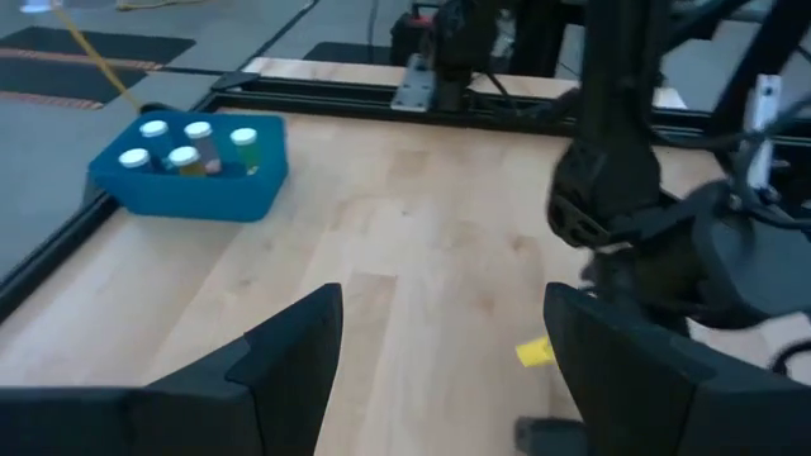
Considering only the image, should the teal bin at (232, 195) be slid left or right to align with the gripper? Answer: right
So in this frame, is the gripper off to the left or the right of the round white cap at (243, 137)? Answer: right
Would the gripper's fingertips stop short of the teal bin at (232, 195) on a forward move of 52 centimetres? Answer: No
